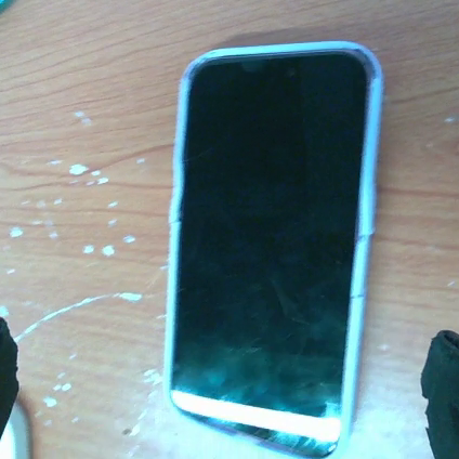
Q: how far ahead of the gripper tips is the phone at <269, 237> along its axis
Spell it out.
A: sixty-two millimetres
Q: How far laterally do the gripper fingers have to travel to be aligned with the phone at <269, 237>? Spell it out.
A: right: seventeen millimetres
